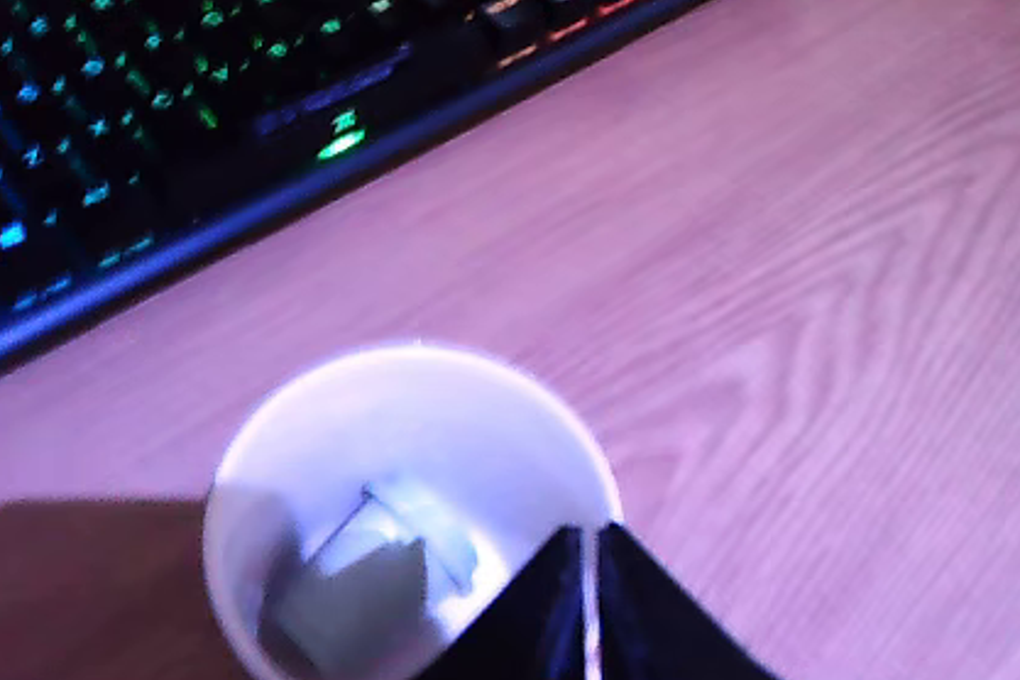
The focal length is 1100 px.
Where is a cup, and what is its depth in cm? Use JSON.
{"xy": [446, 417], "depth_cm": 25.0}
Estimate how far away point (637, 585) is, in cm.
11.1
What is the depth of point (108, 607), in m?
0.274
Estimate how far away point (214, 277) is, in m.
0.329
